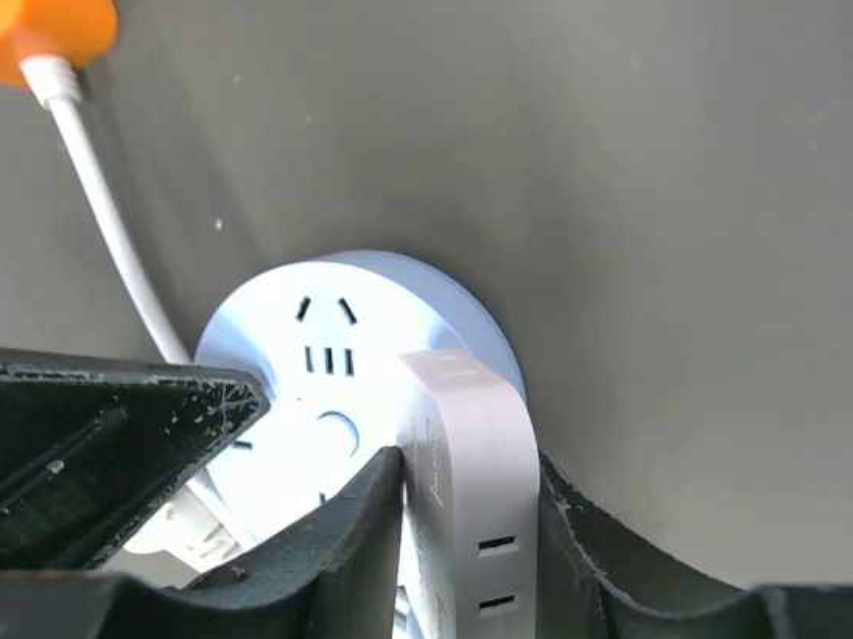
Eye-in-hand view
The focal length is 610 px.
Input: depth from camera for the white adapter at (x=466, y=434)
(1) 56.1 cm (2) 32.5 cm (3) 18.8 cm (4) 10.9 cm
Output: (4) 10.9 cm
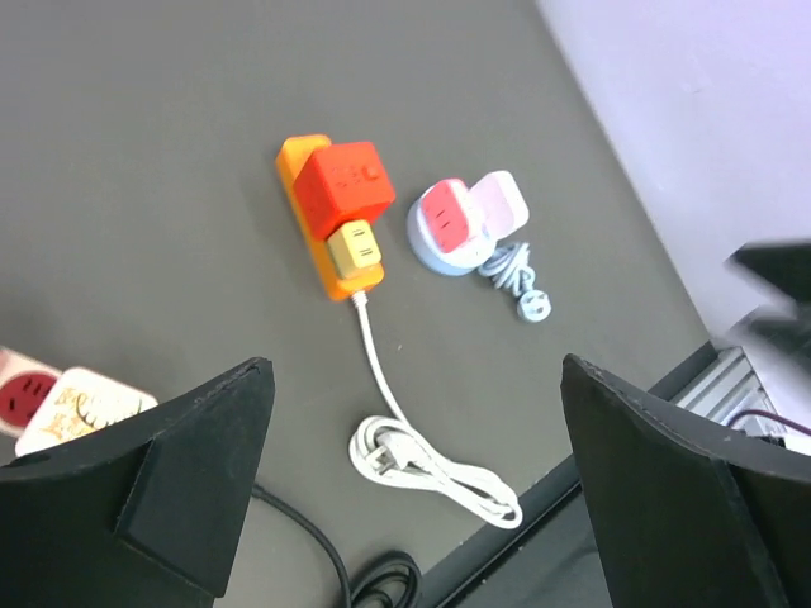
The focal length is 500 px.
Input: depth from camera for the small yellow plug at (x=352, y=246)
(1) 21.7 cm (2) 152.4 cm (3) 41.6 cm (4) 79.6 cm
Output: (3) 41.6 cm
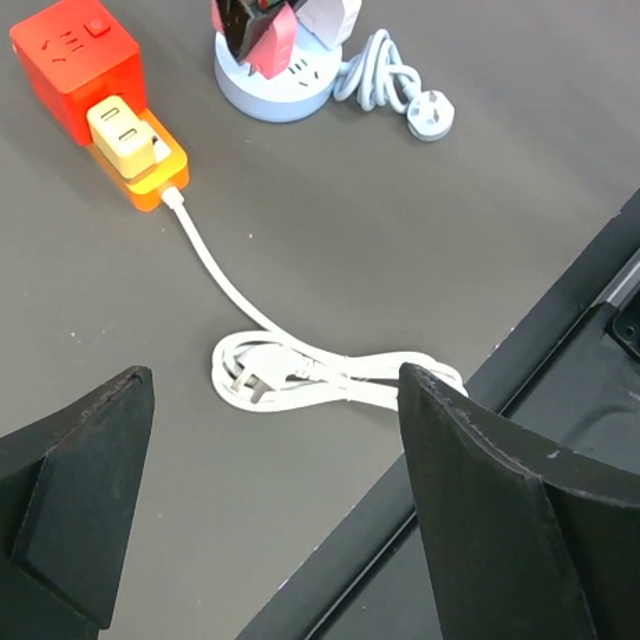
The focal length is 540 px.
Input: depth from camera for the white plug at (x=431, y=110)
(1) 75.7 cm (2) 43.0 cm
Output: (2) 43.0 cm
